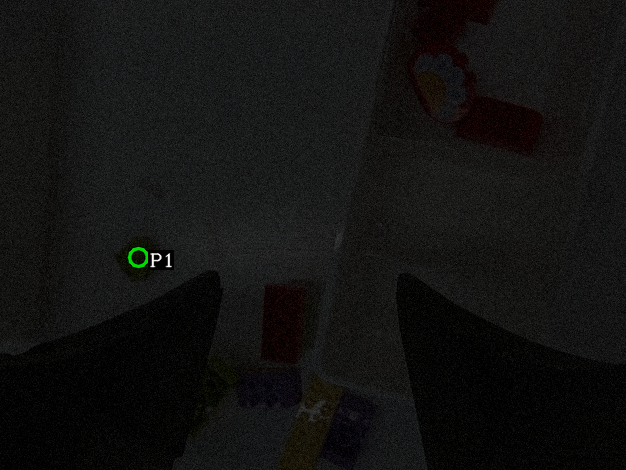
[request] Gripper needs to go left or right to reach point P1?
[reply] left
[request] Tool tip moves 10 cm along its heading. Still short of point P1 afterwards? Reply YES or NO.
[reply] YES.
